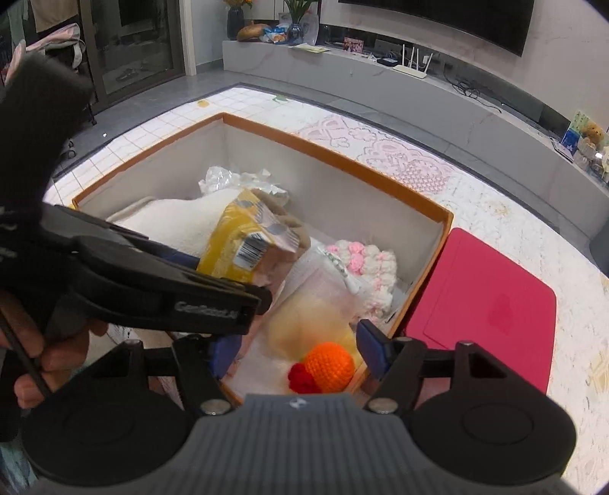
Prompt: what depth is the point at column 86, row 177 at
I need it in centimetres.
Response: About 41 cm.

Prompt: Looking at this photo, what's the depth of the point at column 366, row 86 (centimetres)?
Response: About 147 cm.

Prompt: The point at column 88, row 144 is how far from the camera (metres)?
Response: About 1.28 m.

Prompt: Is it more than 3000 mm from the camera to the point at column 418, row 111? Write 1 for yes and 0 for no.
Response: 0

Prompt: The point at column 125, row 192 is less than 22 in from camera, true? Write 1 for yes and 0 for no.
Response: 1

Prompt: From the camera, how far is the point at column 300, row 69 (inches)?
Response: About 65 in.

